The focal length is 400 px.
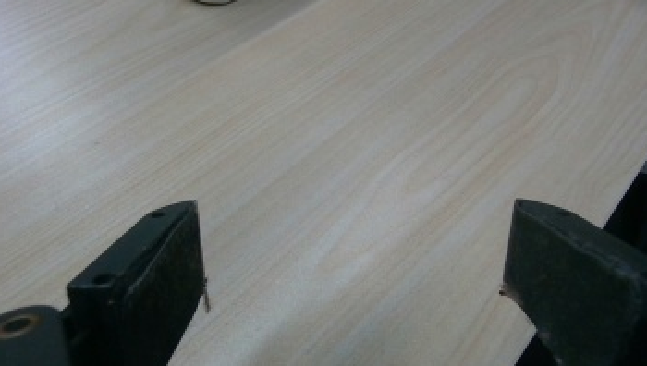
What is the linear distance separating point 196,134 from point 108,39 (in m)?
0.100

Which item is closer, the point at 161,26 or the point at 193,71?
the point at 193,71

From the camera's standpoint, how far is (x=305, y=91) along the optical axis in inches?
8.12

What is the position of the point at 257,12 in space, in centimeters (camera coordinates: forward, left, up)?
(25.1, 4.1, 10.6)

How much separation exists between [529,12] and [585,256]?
0.772ft

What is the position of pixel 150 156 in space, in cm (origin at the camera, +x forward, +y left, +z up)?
(17.9, 7.7, 1.2)

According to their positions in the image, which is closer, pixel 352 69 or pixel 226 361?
pixel 226 361

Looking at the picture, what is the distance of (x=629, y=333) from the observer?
6.2 centimetres

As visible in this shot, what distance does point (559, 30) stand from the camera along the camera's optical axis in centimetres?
24.3

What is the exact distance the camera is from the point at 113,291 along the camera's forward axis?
0.205 ft

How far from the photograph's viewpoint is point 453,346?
0.130 metres

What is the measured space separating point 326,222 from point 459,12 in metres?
0.177

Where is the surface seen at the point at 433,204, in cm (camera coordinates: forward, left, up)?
(16.5, -4.5, -0.9)

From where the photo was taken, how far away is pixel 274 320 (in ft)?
0.443

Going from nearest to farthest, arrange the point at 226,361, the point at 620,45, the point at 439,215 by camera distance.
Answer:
the point at 226,361 → the point at 439,215 → the point at 620,45

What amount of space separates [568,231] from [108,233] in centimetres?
15.3

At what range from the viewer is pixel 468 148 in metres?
0.184

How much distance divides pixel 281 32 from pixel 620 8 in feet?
0.714

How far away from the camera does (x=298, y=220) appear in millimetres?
160

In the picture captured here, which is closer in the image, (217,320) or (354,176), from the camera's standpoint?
(217,320)

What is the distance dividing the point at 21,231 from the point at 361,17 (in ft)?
0.683

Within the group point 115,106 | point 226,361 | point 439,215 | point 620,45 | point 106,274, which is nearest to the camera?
point 106,274

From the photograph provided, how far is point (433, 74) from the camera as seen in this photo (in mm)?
215
